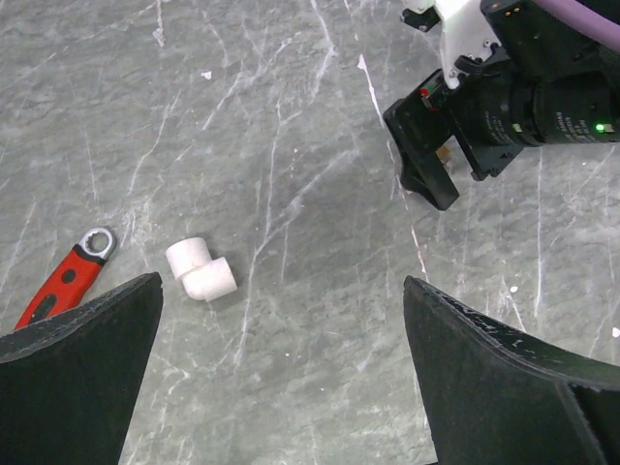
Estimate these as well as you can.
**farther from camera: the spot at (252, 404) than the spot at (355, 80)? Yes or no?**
No

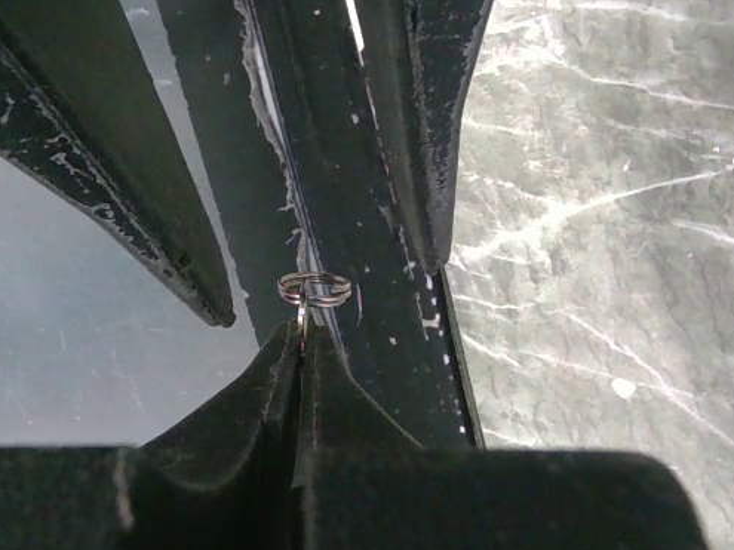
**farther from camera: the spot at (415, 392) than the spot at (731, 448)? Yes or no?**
Yes

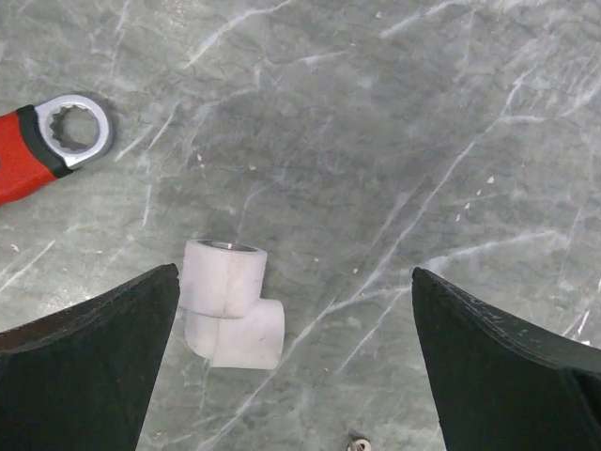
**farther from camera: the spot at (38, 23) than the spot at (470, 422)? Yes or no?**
Yes

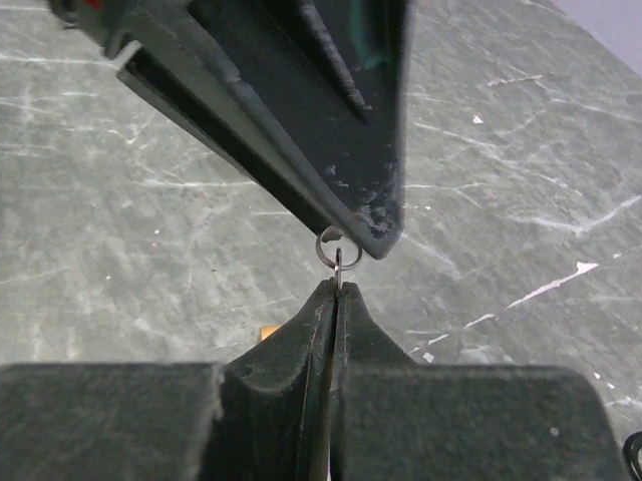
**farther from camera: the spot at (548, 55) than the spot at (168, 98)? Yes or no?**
Yes

